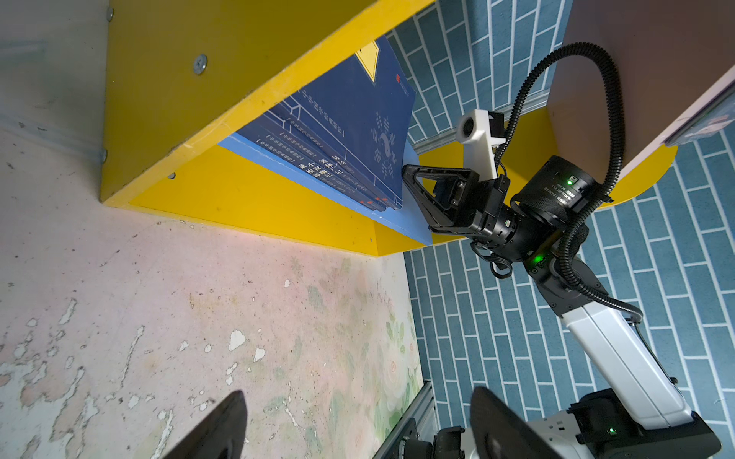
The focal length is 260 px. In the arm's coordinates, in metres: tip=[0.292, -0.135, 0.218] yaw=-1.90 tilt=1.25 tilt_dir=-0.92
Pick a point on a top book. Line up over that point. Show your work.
Top book: at (350, 110)
Spot straight below the gripper: (106, 393)
Gap right in the picture ≈ 0.021 m
Gap up in the picture ≈ 0.179 m
Picture right, in the arm's axes = (cos(yaw), sin(yaw)) = (cos(-1.90), sin(-1.90)) = (-0.323, -0.946)
Picture up, in the arm's axes = (-sin(yaw), cos(yaw)) = (0.946, -0.323)
Move = gap right × picture right + gap up × picture up = 0.021 × (-0.323, -0.946) + 0.179 × (0.946, -0.323) = (0.163, -0.078) m
New position = tip + move = (0.292, -0.135) + (0.163, -0.078) = (0.455, -0.213) m
Distance to move = √(0.163² + (-0.078)²) = 0.181 m
Lined up before the move (within 0.02 m)? 0.181 ≥ 0.02, so no
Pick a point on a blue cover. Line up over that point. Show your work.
Blue cover: at (264, 132)
Spot straight below the gripper: (106, 393)
Gap right in the picture ≈ -0.023 m (measured parallel to the ground, though from here the point appears right of the landing spot)
Gap up in the picture ≈ 0.130 m
Picture right, in the arm's axes = (cos(yaw), sin(yaw)) = (cos(-1.90), sin(-1.90)) = (-0.323, -0.946)
Picture up, in the arm's axes = (-sin(yaw), cos(yaw)) = (0.946, -0.323)
Move = gap right × picture right + gap up × picture up = -0.023 × (-0.323, -0.946) + 0.130 × (0.946, -0.323) = (0.130, -0.020) m
New position = tip + move = (0.292, -0.135) + (0.130, -0.020) = (0.422, -0.155) m
Distance to move = √(0.130² + (-0.020)²) = 0.132 m
Lined up before the move (within 0.02 m)? 0.132 ≥ 0.02, so no
